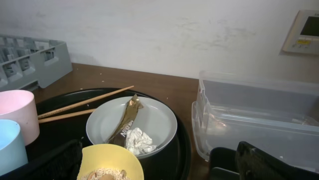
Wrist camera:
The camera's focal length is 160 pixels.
(1) How much space is there between your fingertips and the yellow bowl @ <108, 165>? Tell me briefly.
Solution: Distance from the fingertips to the yellow bowl @ <108, 165>: 18.9 centimeters.
